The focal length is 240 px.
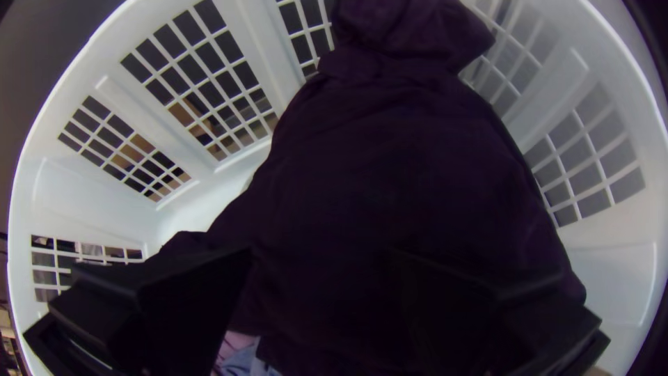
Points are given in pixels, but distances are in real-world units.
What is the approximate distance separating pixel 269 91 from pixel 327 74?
67 millimetres

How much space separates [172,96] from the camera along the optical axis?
198 mm

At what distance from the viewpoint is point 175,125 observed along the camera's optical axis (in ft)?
0.732

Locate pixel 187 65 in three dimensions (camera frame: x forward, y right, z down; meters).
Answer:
(0.178, -0.121, -0.118)

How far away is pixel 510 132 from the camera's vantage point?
0.169 meters

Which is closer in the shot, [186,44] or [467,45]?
[467,45]

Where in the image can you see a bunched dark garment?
(390, 167)

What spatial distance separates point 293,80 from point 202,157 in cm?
14.6

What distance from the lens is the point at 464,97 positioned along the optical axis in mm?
148

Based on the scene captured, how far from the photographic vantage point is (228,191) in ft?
1.031

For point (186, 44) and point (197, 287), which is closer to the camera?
point (197, 287)

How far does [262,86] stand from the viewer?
0.769 feet

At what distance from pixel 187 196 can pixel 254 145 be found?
0.418 feet

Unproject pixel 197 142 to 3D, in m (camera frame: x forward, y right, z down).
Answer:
(0.255, -0.142, -0.059)

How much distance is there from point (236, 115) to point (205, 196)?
0.452ft

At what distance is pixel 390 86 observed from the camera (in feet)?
0.554

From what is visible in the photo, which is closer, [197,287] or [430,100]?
[197,287]

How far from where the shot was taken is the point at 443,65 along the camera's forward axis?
15.8cm
